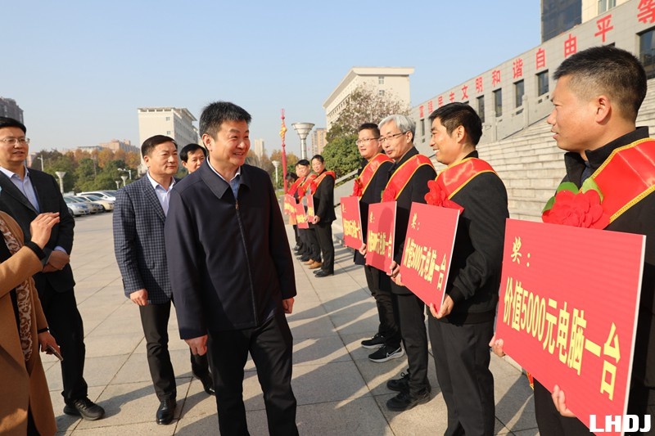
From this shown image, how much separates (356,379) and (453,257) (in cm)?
175

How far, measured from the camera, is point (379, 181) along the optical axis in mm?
3689

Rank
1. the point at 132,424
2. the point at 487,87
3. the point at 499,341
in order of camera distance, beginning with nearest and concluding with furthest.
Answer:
the point at 499,341 → the point at 132,424 → the point at 487,87

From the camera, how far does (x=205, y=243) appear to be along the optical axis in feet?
6.77

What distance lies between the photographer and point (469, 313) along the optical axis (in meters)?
2.04

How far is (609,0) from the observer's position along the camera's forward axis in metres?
23.5

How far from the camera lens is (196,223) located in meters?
2.07

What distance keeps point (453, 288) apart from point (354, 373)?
1.82m

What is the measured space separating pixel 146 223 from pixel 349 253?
6578mm

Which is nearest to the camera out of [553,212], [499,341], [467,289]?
[553,212]

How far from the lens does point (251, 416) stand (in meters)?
2.88

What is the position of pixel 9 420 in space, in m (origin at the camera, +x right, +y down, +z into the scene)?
(-1.29, 0.82, 1.68)

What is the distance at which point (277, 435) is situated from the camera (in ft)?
7.03

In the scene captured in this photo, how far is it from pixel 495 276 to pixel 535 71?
24714 millimetres

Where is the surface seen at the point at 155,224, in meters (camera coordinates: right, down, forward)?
(-1.22, 0.05, 2.96)

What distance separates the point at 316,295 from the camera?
599 cm

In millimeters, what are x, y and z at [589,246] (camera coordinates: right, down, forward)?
(703, 77, 1115)

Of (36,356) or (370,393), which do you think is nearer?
(36,356)

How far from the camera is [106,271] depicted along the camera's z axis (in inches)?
332

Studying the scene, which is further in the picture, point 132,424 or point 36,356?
point 132,424

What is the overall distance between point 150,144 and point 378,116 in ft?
95.2

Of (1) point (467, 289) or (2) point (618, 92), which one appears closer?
(2) point (618, 92)

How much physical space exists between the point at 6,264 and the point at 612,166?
2.20 meters
